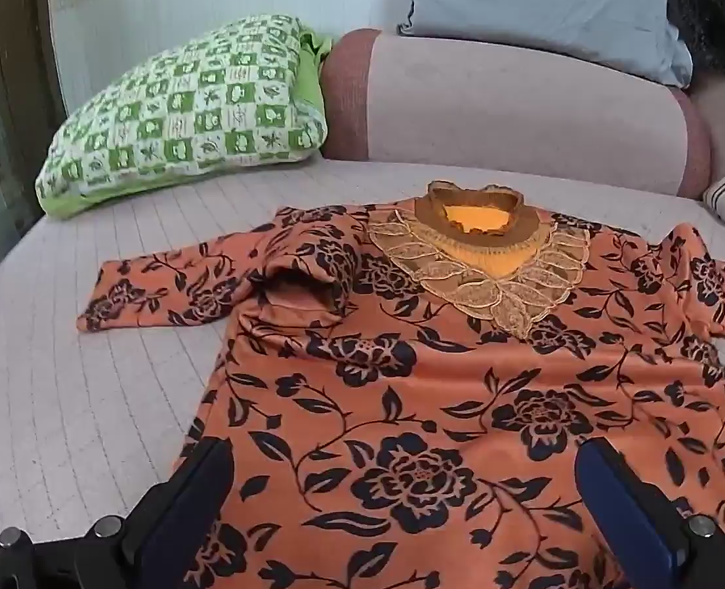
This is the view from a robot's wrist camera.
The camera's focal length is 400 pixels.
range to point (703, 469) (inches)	8.0
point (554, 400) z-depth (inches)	10.9
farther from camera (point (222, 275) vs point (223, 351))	point (222, 275)
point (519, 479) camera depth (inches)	8.7
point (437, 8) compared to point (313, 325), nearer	point (313, 325)
